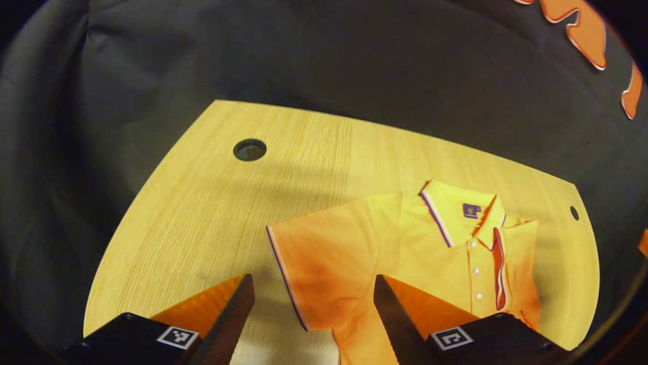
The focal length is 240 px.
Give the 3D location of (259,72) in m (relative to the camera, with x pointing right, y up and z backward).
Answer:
(-0.121, 0.240, -0.390)

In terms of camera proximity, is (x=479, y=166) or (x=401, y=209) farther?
(x=479, y=166)

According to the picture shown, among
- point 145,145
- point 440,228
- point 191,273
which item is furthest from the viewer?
point 145,145

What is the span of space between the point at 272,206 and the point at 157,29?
1.461 feet

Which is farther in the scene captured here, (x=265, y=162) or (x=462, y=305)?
(x=265, y=162)

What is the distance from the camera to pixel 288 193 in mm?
348

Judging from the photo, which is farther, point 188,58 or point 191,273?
point 188,58

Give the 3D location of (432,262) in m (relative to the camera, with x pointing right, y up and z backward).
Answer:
(0.156, -0.130, -0.291)

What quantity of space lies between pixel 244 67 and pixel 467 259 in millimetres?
544

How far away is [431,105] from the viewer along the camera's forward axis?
16.69 inches

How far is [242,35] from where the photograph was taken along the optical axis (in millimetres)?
319

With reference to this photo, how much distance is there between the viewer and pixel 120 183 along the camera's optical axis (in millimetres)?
454

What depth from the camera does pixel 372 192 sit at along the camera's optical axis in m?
0.372

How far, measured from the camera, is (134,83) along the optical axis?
12.92 inches

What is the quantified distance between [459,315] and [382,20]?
42.8 centimetres

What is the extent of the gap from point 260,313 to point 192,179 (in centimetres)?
25.4

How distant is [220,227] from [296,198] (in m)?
0.121

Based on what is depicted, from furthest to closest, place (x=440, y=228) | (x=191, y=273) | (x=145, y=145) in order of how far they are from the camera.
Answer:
(x=145, y=145), (x=440, y=228), (x=191, y=273)

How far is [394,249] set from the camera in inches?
11.93

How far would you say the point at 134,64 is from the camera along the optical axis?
11.75 inches

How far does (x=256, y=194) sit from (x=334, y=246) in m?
0.143

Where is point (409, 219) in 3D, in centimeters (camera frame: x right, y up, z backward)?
(13.3, -6.4, -34.1)

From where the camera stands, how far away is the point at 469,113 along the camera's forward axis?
0.415 m
